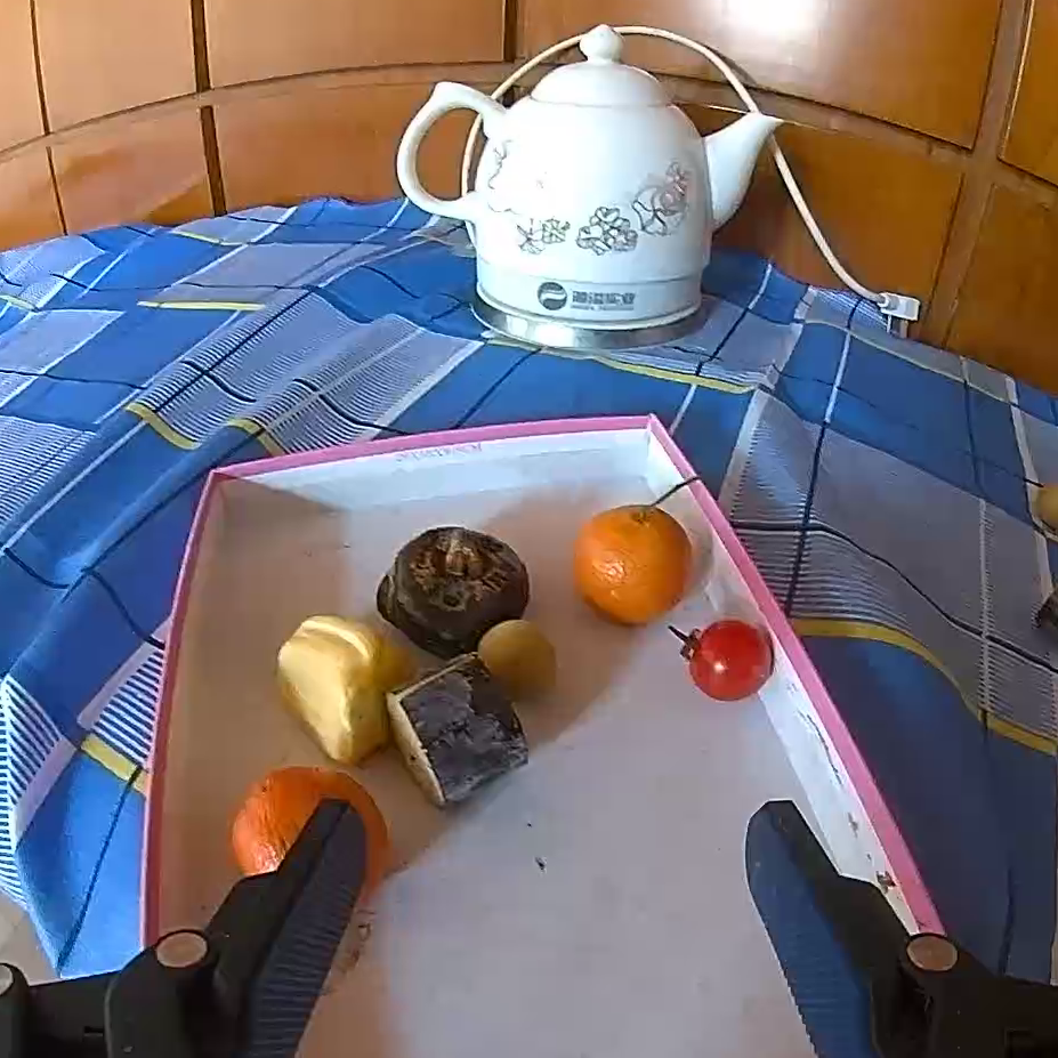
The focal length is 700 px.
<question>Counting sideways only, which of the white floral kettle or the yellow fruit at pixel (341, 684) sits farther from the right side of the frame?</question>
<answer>The yellow fruit.</answer>
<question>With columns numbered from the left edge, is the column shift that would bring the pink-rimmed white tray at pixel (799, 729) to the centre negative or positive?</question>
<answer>Negative.</answer>
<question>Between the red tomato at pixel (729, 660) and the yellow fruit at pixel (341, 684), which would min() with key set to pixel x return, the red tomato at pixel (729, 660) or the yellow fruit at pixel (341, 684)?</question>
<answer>The yellow fruit.</answer>
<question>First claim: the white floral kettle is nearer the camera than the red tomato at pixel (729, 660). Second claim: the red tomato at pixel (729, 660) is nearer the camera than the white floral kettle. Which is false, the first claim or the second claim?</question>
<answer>The first claim.</answer>
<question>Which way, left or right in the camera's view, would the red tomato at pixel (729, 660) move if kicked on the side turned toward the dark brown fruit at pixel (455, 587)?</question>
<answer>Right.</answer>
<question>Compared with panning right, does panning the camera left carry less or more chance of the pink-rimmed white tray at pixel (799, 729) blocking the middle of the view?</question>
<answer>Less.</answer>
